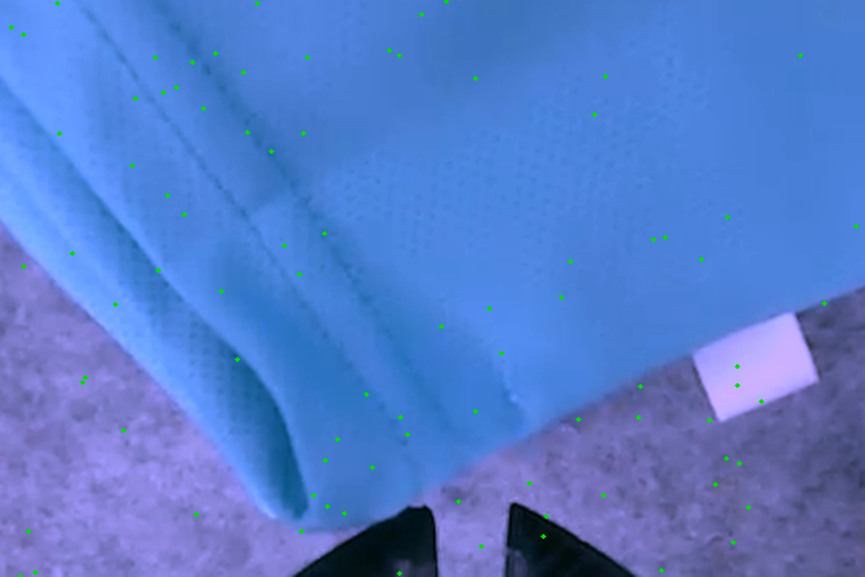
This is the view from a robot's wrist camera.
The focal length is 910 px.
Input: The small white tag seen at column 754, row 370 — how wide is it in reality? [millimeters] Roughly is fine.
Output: I'd estimate 15 mm.
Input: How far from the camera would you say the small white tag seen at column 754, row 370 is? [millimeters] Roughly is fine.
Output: 126 mm.
